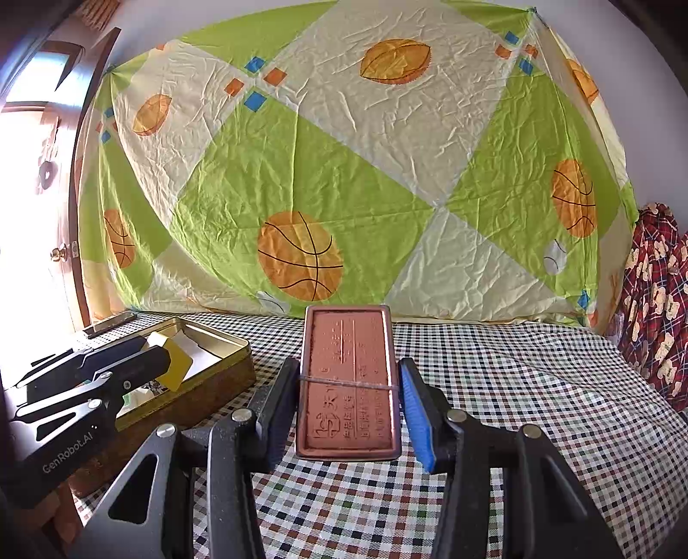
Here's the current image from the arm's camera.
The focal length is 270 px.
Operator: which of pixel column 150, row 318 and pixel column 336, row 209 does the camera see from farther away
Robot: pixel column 150, row 318
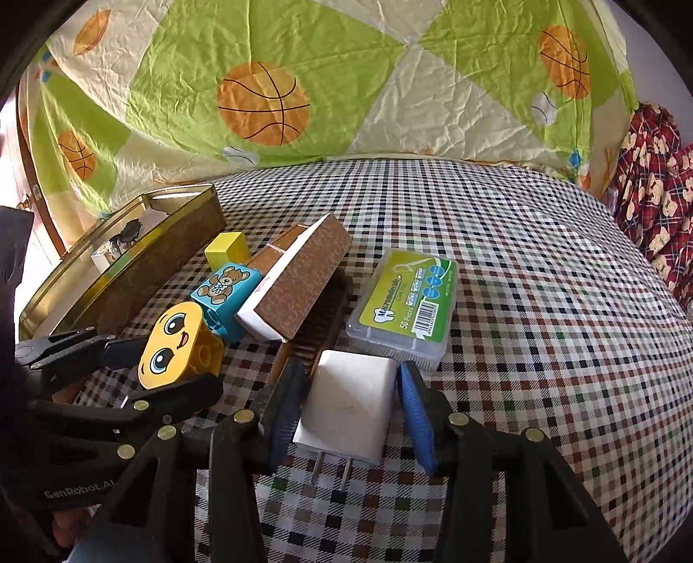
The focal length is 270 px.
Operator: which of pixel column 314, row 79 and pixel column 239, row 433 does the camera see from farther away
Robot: pixel column 314, row 79
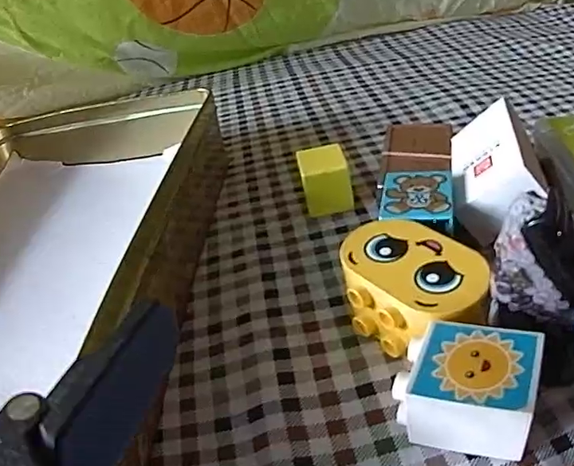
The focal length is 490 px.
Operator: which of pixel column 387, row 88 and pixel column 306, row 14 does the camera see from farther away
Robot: pixel column 306, row 14
